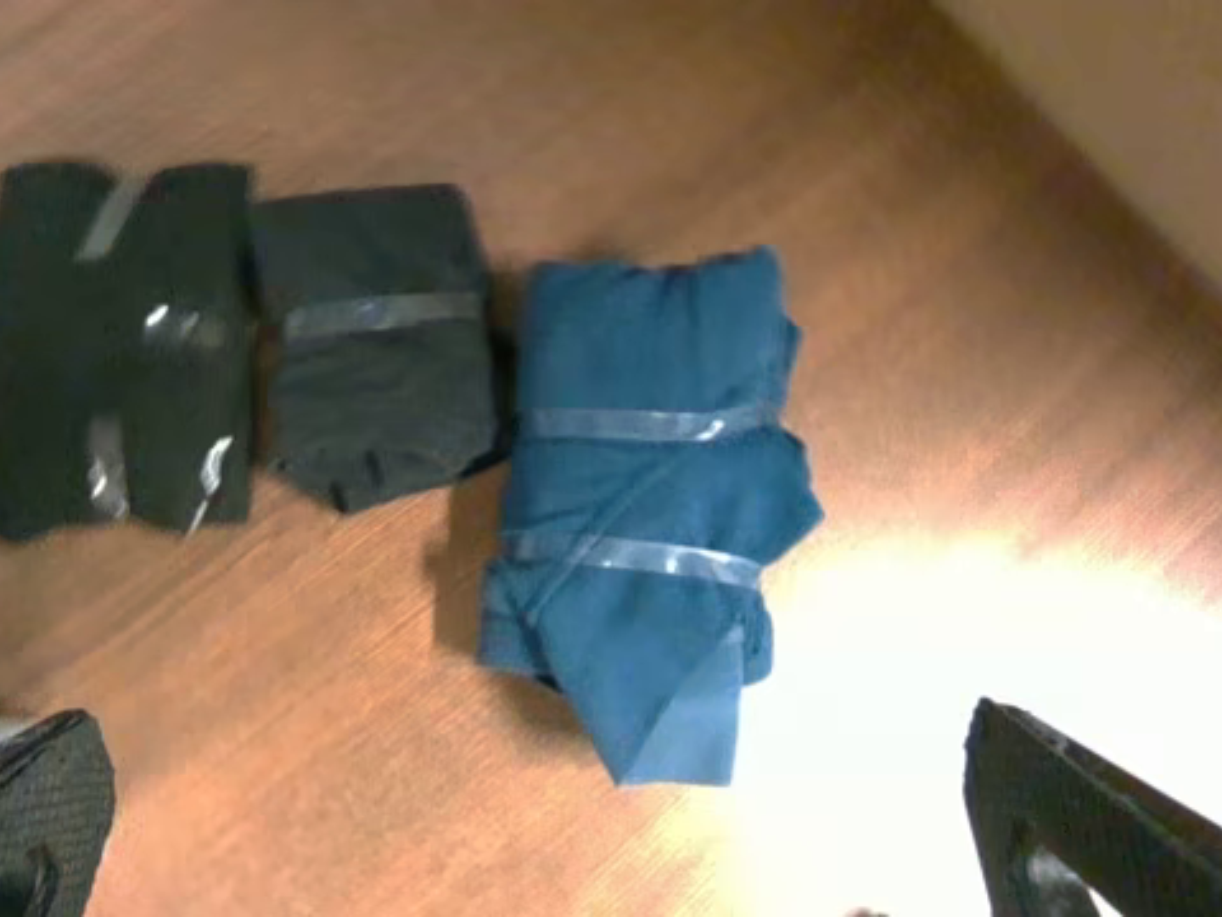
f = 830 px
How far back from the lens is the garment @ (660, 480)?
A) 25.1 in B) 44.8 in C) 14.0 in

C)

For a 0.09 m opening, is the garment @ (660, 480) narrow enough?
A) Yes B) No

B)

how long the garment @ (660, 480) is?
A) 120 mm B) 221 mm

B)

